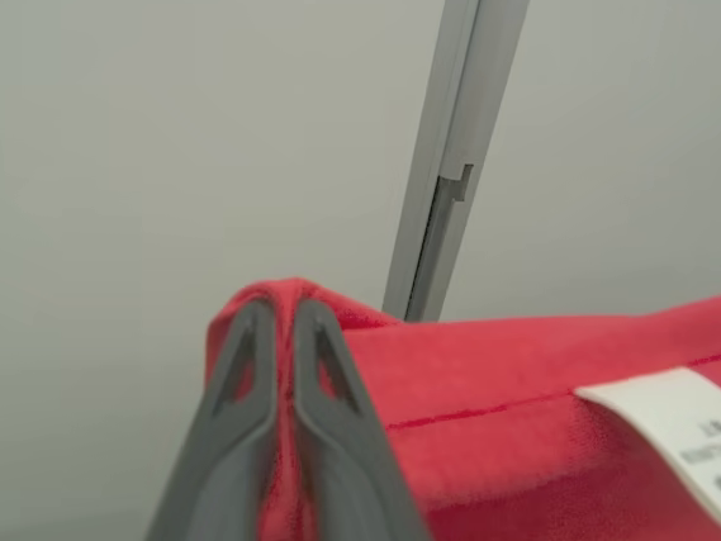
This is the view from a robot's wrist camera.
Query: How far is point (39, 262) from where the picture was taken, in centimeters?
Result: 47.0 centimeters
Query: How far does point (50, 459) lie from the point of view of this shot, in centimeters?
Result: 56.6 centimeters
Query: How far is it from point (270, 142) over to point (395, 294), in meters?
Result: 0.200 meters
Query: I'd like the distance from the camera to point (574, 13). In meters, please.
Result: 0.515 meters
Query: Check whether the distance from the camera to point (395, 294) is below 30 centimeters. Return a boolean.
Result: false
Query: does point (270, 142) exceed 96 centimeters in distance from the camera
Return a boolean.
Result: false
